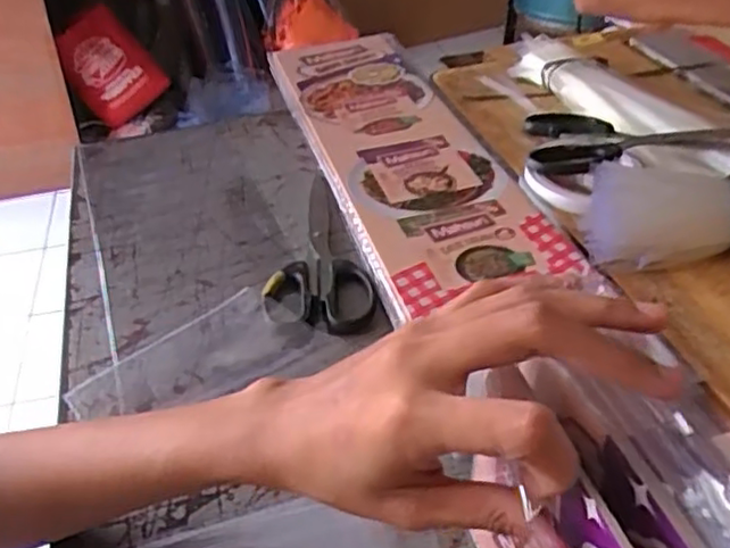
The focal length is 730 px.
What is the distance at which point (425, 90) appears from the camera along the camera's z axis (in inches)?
28.04

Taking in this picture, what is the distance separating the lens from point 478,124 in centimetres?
67.2

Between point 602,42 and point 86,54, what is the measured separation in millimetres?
1991

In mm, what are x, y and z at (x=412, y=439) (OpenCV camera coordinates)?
(14, 52, 233)

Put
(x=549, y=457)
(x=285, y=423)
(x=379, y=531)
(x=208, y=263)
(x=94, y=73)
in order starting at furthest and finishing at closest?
(x=94, y=73) → (x=208, y=263) → (x=379, y=531) → (x=285, y=423) → (x=549, y=457)

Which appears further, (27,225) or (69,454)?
(27,225)

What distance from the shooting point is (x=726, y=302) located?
46.6 centimetres

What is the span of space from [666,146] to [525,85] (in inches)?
6.64

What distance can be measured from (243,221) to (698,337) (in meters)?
0.339

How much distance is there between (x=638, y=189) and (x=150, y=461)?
35.6 centimetres

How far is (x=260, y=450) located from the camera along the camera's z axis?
0.280m

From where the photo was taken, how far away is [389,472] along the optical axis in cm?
24.4

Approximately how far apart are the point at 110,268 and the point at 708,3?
0.668 metres

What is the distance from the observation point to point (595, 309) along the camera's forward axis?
0.818 feet

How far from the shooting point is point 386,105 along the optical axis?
689mm

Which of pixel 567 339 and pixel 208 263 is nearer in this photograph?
pixel 567 339

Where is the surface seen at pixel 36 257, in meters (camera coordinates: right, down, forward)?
(-0.925, -0.046, 2.010)

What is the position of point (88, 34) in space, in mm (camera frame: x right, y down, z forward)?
(-965, -833, 2480)

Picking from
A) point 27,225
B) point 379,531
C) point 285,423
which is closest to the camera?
point 285,423

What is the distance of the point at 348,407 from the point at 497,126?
454mm

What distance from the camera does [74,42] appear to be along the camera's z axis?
232.6 centimetres

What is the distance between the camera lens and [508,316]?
23.1cm
